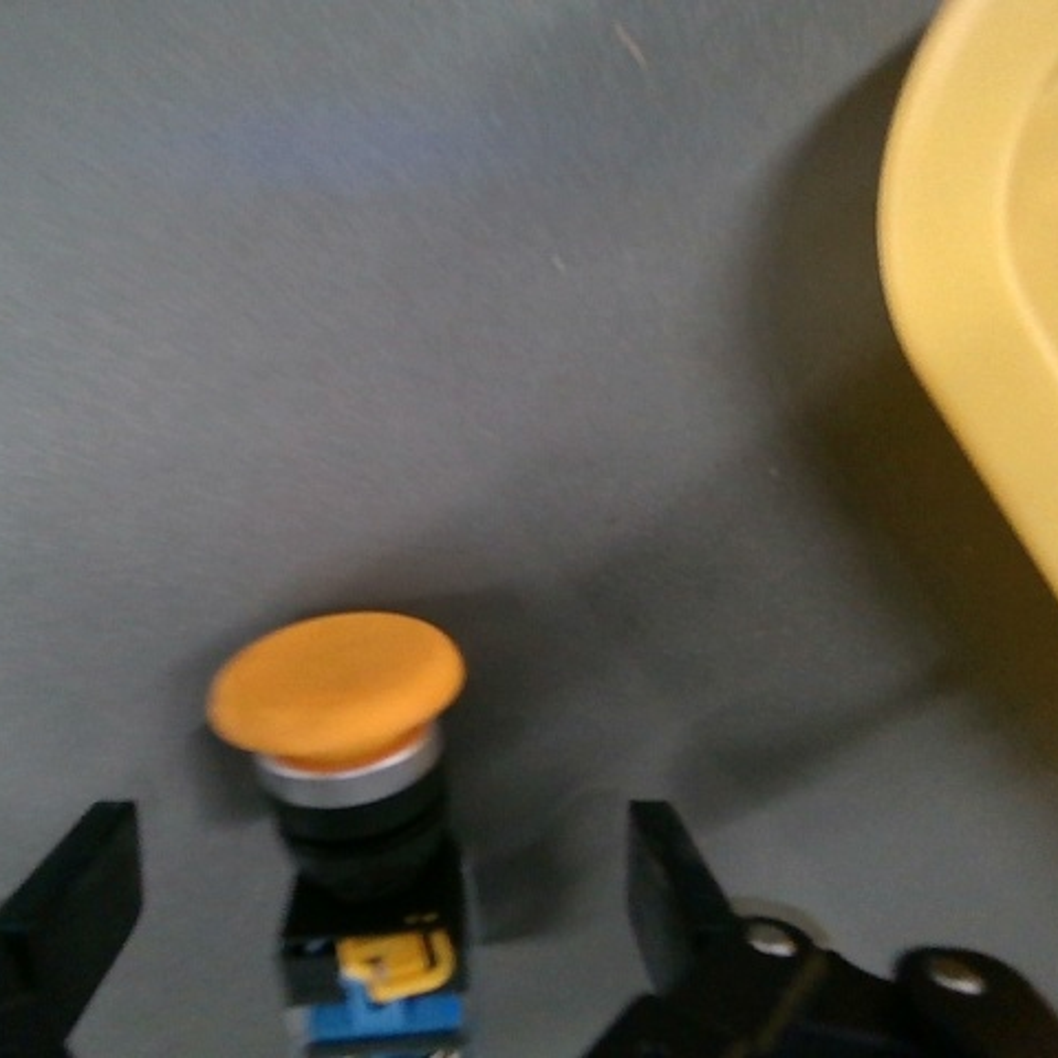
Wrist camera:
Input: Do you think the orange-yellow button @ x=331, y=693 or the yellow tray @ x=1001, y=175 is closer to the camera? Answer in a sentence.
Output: Of the orange-yellow button @ x=331, y=693 and the yellow tray @ x=1001, y=175, the lower depth value goes to the yellow tray.
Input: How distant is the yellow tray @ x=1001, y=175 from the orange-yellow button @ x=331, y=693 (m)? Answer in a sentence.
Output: The 3D distance between the orange-yellow button @ x=331, y=693 and the yellow tray @ x=1001, y=175 comes to 0.106 m.
